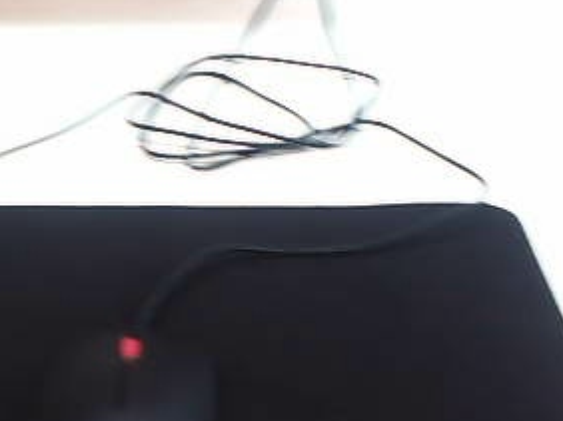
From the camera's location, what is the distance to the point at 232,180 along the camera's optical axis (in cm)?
44.8

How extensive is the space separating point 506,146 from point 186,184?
16.7cm

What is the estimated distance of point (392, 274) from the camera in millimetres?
380

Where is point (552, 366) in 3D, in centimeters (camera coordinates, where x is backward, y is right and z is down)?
(-33.7, 9.6, 5.5)

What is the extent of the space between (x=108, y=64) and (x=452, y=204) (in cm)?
24.9

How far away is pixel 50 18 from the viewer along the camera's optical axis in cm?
63.2

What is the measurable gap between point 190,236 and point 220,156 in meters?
0.078

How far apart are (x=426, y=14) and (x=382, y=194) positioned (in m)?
0.243

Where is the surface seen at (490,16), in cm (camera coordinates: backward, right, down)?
(-63.5, 14.2, -13.3)

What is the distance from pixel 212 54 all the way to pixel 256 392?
1.010 ft

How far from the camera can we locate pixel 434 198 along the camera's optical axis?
437mm

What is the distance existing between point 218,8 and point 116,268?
320 millimetres

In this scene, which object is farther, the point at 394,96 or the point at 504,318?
the point at 394,96

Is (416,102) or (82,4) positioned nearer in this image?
(416,102)

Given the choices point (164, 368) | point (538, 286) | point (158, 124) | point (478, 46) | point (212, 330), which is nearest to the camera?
point (164, 368)

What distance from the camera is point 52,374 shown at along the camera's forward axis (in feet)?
0.974

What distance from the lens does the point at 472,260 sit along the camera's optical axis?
38.9cm

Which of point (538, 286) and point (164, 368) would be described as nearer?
point (164, 368)

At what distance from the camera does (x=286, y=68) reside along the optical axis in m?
0.561

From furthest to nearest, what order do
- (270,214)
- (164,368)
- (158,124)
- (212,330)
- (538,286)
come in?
(158,124)
(270,214)
(538,286)
(212,330)
(164,368)

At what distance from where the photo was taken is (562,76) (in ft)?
1.823

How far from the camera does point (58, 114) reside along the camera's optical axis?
0.504 meters

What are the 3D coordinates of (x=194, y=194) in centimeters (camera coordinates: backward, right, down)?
(-43.6, -4.2, -0.8)
